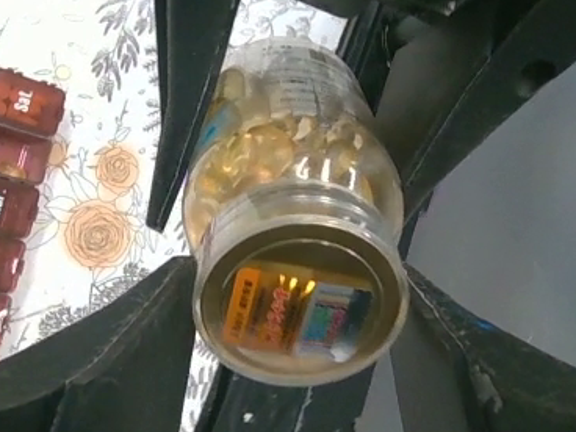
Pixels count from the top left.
- Give me the depth of the bottle at (293,193).
- ~11.2 cm
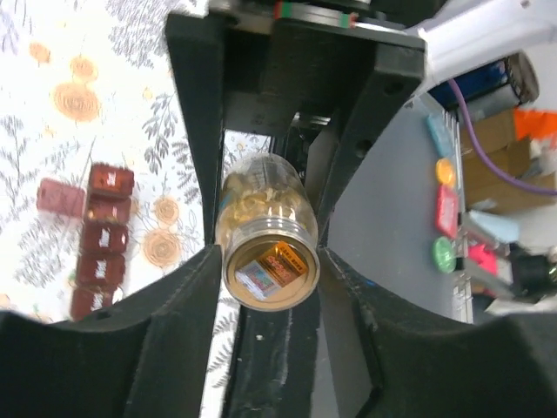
- Give me the depth of the pill bottle at (267,234).
- ~13.1 cm
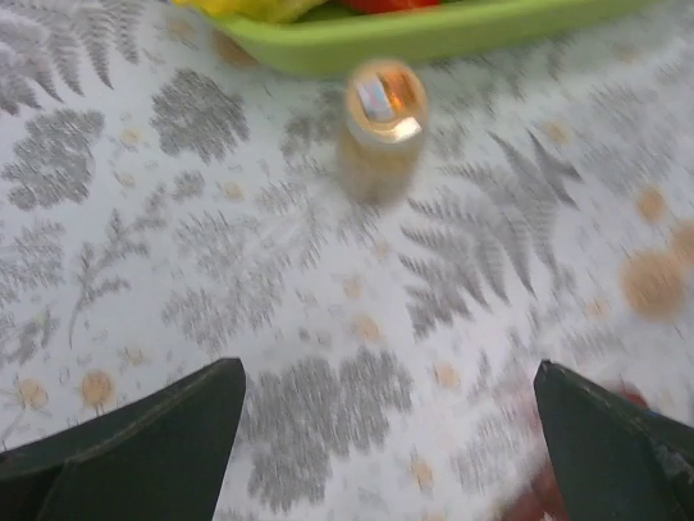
- Give me the depth of the bottle.
- ~23.0 cm
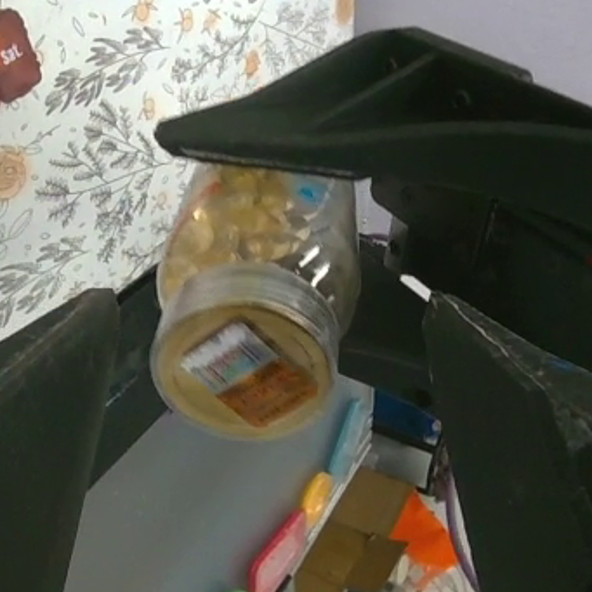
- Give me the depth of the pill bottle at (261,257).
- ~14.8 cm
